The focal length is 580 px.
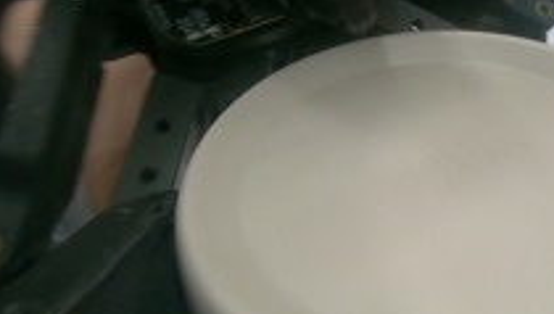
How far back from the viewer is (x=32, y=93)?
118mm

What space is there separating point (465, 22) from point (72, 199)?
10.0 centimetres

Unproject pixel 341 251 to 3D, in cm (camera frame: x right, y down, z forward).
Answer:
(1.0, 1.4, 8.5)

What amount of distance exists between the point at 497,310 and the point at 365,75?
57mm

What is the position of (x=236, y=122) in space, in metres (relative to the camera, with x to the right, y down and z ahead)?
(-0.007, -0.006, 0.109)

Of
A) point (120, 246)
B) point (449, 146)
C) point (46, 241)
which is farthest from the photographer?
point (46, 241)

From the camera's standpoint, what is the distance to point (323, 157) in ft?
0.329

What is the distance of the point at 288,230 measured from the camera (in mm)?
90

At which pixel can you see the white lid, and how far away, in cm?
(449, 225), 8.5 cm

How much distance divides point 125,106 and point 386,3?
0.066 metres

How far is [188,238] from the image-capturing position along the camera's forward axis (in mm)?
80

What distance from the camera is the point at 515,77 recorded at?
10.6 cm

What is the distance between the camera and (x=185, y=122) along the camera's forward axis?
4.91 inches

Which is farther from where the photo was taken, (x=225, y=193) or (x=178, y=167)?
(x=178, y=167)

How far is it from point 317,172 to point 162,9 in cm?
5.0

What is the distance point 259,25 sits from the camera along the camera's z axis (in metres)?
0.125

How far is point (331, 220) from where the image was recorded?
0.090 m

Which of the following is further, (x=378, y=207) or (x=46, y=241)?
(x=46, y=241)
